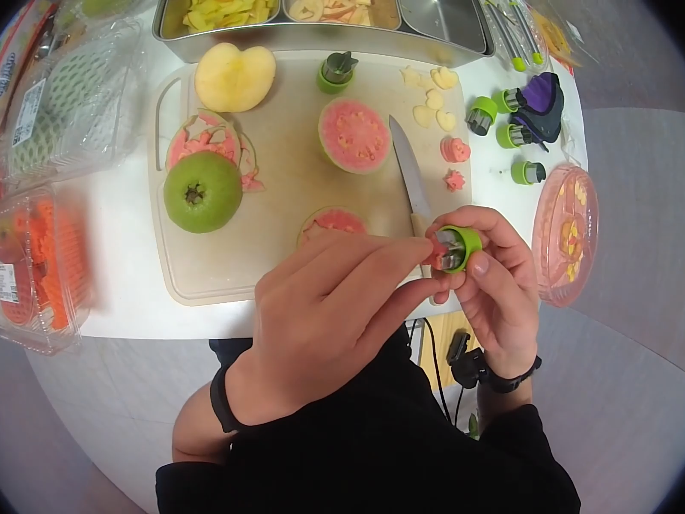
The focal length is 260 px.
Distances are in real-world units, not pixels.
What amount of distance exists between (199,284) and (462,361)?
28.0 centimetres

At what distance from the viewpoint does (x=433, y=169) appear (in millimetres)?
254

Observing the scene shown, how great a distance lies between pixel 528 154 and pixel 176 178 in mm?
422

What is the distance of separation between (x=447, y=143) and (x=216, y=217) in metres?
0.233

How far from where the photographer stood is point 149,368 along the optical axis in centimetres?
92.6

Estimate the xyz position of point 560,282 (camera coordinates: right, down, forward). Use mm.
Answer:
(410, 45, 368)

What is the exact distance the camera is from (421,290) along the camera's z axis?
0.497ft

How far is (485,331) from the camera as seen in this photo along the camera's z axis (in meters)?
0.209

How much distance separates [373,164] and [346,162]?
27 millimetres

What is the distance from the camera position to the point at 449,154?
24.1cm

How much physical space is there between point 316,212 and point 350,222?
0.032m

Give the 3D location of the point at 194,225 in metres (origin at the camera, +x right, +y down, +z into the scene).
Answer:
(-0.120, -0.026, 0.189)

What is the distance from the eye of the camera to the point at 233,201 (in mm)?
205

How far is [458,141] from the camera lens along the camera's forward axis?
0.234 meters

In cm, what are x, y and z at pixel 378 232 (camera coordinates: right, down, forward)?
(3.4, -2.4, 25.2)

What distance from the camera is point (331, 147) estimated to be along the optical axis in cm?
18.7

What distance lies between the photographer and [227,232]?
21.6 centimetres

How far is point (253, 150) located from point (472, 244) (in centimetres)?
18.9
